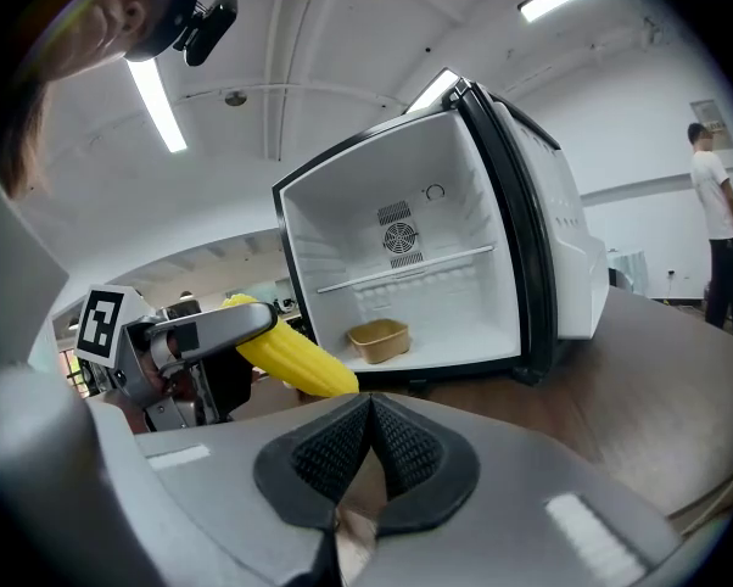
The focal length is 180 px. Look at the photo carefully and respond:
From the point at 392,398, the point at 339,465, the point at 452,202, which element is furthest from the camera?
the point at 452,202

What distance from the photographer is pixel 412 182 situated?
17.20 inches

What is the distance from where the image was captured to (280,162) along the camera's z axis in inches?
101.38

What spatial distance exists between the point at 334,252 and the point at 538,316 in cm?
47.9

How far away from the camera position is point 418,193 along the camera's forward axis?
0.455 m

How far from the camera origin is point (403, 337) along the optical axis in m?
0.364

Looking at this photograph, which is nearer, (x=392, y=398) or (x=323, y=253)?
(x=392, y=398)

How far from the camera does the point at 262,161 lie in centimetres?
241.6

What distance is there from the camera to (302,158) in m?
2.735

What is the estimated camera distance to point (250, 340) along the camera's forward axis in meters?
0.142

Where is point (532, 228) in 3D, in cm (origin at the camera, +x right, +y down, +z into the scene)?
(21.5, -8.6, 18.2)

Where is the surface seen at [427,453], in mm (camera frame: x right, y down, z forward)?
(24, 65, 58)

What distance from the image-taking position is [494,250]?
26.2 cm

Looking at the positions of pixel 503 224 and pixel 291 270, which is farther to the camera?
pixel 291 270

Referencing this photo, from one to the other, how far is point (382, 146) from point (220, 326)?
0.377m

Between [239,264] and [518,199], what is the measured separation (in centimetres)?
467.6

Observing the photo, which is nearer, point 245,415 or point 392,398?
point 392,398

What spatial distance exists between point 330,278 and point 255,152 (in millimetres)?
3313

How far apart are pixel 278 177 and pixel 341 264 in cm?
308.4

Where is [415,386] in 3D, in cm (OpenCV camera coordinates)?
(9.0, 17.2, 31.0)

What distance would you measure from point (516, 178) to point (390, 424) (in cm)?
30.3

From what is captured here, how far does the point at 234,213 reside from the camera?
7.561 ft

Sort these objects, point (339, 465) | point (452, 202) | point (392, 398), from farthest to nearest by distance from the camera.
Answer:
point (452, 202)
point (392, 398)
point (339, 465)
